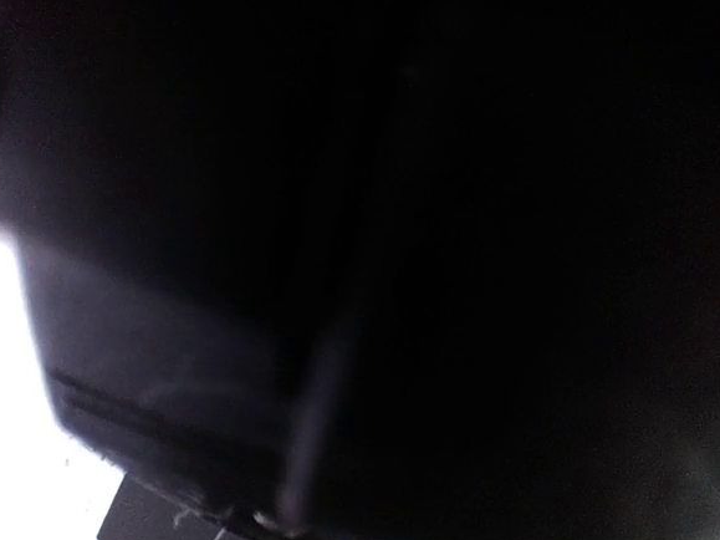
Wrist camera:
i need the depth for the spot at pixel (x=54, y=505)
36.8cm.
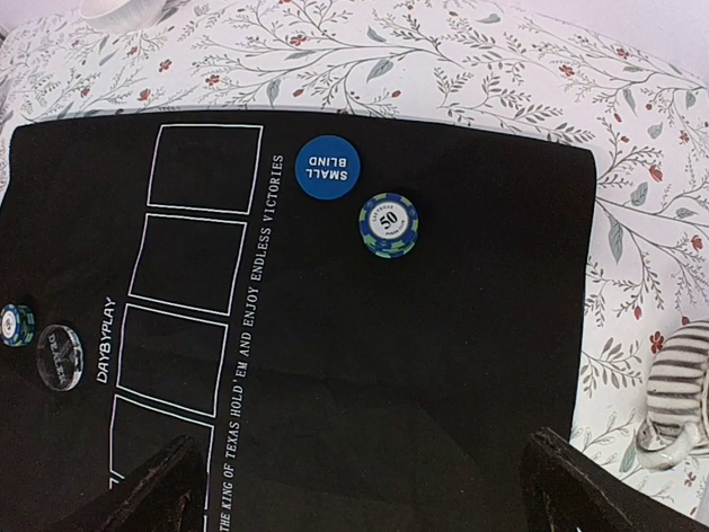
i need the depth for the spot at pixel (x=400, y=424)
24.2cm.
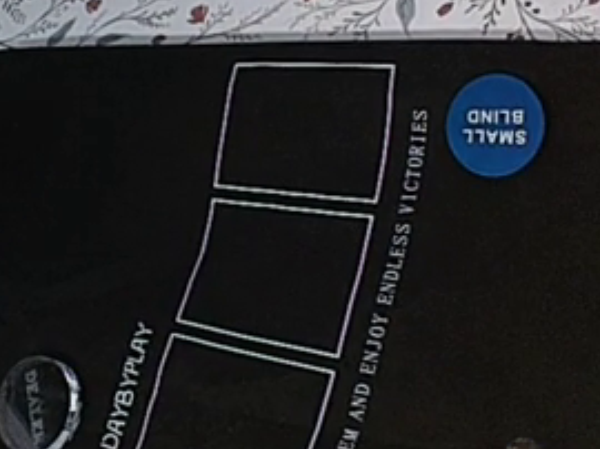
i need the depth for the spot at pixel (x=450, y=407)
32.5cm.
